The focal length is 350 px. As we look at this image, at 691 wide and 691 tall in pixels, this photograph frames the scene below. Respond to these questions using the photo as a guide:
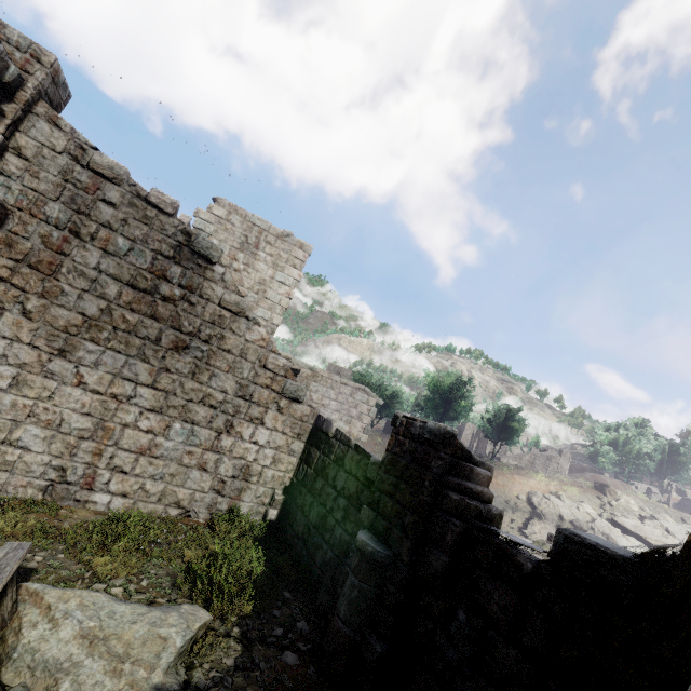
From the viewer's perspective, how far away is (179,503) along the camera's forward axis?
8156 millimetres

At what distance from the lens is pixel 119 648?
4.00 meters

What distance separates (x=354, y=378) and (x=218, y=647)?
176 ft

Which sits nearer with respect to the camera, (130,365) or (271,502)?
(130,365)

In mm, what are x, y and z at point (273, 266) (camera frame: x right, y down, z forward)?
(-2917, -3225, 14039)

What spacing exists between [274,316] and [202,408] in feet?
20.1

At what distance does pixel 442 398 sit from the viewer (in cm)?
5069

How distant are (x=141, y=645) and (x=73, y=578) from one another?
2.02 metres

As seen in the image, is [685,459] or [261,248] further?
[685,459]

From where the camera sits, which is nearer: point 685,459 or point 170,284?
point 170,284

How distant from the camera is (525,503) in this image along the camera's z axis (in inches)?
1750

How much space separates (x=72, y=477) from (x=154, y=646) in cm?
465

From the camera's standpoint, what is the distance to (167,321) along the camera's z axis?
804 cm

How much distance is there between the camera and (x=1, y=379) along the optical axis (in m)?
6.66

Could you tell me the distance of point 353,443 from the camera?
782 cm

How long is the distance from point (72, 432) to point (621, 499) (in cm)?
6006

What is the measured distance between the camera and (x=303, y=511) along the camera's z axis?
834cm

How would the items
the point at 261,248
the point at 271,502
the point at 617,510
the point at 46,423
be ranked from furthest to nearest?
the point at 617,510, the point at 261,248, the point at 271,502, the point at 46,423

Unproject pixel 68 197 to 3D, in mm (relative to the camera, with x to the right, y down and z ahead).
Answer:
(-5771, -3093, 7199)

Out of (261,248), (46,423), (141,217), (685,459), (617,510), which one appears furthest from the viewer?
(685,459)

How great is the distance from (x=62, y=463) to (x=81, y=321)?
2964 mm

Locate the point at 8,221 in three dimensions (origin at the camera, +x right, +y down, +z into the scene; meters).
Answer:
(-6.58, -2.41, 6.74)

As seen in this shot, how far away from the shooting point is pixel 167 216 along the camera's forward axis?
318 inches
